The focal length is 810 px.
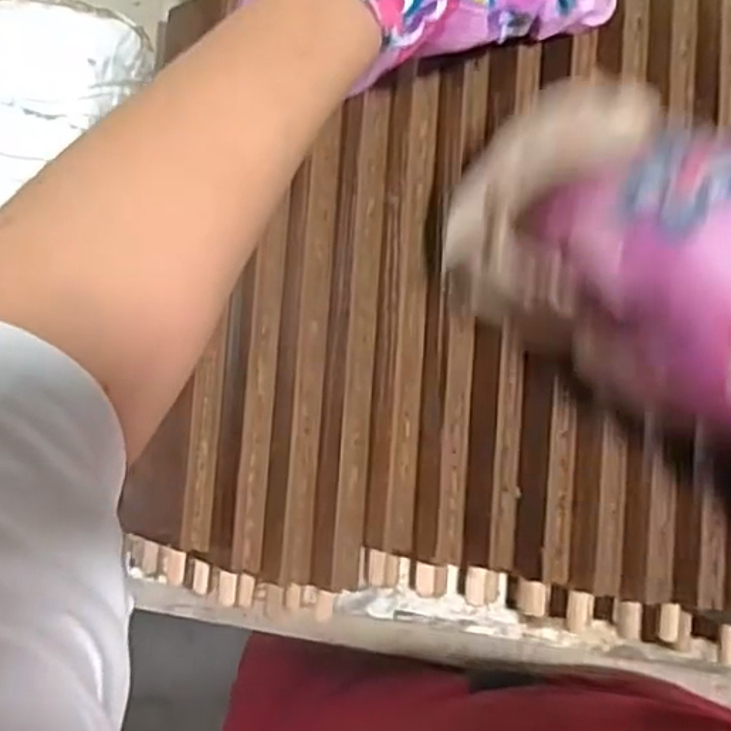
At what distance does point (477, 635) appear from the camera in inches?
15.50

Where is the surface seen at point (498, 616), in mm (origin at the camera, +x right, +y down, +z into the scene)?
(55, 112, 391)

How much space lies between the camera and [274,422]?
354mm

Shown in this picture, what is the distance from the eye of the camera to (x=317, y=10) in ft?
0.789

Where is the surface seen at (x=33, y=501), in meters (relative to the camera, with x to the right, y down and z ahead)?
(-0.075, 0.029, 0.170)

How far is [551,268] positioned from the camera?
299mm

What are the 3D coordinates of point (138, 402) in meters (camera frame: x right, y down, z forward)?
(-0.061, 0.009, 0.204)

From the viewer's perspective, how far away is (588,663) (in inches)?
15.51

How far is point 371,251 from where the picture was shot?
0.354 metres

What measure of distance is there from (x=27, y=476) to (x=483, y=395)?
0.729 feet

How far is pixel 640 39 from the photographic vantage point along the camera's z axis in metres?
0.358

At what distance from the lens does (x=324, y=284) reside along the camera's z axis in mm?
354

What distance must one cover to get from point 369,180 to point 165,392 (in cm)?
17.4

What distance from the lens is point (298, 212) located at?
0.353 metres
